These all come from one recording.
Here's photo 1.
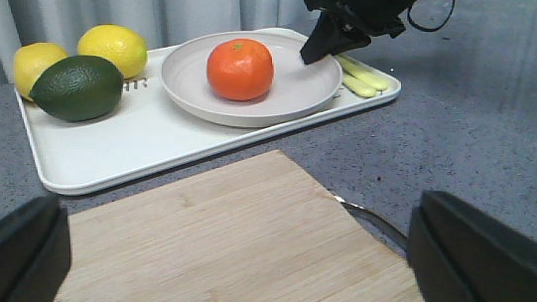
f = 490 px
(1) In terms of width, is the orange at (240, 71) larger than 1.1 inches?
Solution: Yep.
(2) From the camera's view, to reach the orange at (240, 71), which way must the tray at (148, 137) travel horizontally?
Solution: right
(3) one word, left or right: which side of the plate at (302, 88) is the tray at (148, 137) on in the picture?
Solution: left
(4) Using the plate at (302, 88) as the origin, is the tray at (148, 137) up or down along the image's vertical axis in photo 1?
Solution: down
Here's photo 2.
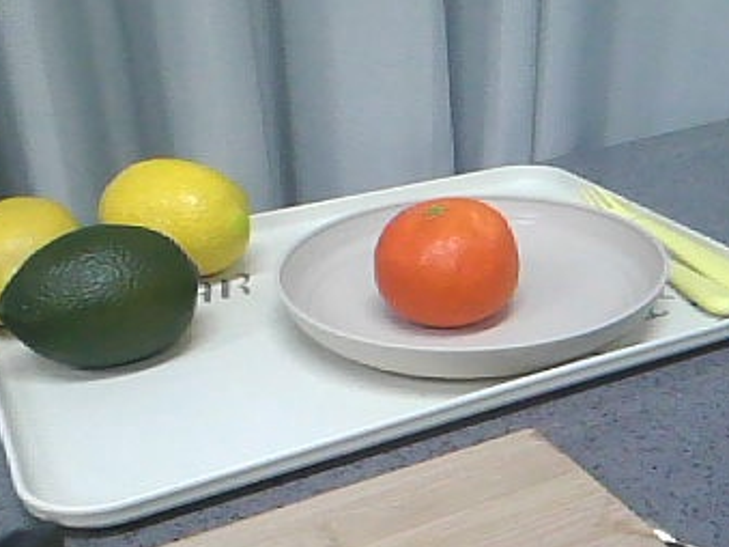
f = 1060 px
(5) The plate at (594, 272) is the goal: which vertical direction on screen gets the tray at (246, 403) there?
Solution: up
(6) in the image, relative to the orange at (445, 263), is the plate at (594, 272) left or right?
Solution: right
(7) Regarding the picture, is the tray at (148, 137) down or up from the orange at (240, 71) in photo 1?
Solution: down
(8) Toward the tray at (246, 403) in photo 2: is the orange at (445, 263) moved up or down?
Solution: down
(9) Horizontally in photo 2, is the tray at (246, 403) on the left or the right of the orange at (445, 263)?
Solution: left
